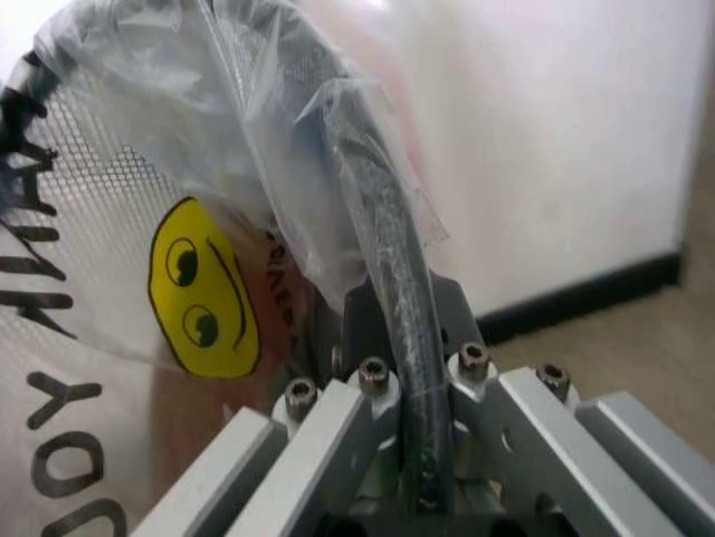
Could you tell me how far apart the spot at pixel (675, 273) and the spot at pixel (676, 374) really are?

Approximately 153mm.

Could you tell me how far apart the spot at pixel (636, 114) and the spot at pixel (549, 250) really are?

Approximately 156mm.

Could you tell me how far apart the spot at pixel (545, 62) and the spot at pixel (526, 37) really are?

Approximately 33mm.

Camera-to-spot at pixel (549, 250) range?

Approximately 511mm.

